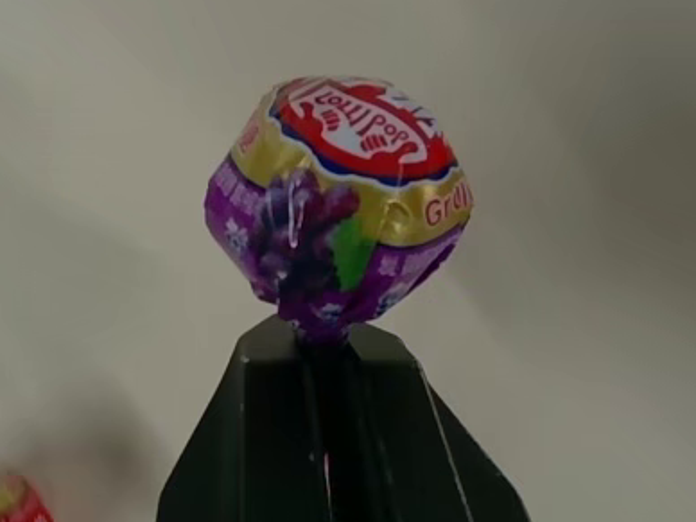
Prompt: Report the point-to-point distance between the purple lollipop at (338, 198) and pixel (408, 182).
Response: Around 8 mm.

Prompt: Report the point-to-point distance between pixel (291, 323) and pixel (17, 375).
Response: Around 93 mm.

Prompt: Report the point-to-point distance between pixel (325, 352) and pixel (87, 361).
Response: Around 82 mm.

